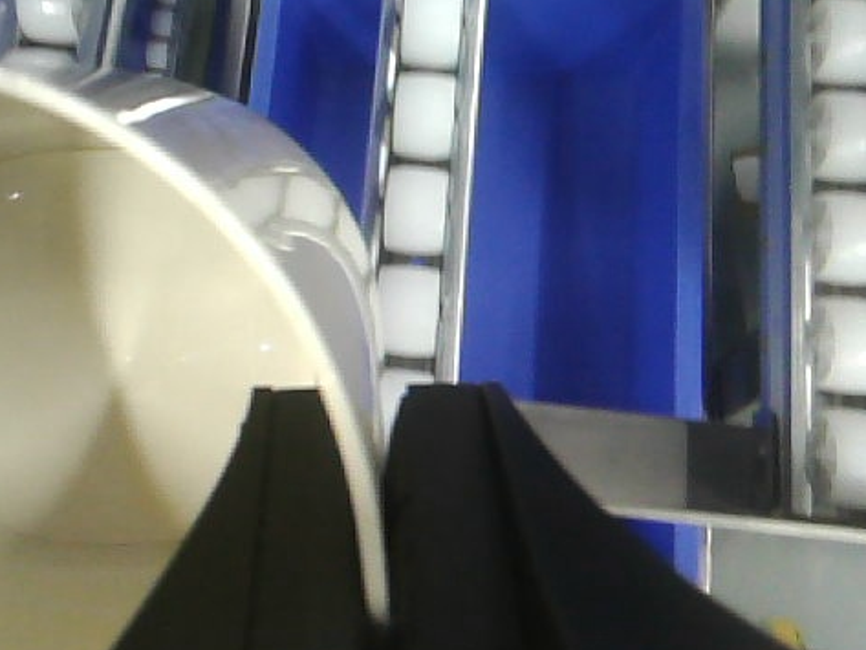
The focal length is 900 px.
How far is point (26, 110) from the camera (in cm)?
15.2
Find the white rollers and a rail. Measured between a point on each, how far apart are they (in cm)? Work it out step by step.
White rollers: at (422, 125), depth ≈ 33.6 cm
Rail: at (650, 464), depth ≈ 33.2 cm
Difference across the image ≈ 14.9 cm
Depth difference = 33.6 - 33.2 = 0.4 cm
Total distance = sqrt(difference across the image^2 + depth difference^2) = sqrt(14.9^2 + 0.4^2) = 14.9 cm
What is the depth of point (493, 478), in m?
0.09
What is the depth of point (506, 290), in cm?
83.5
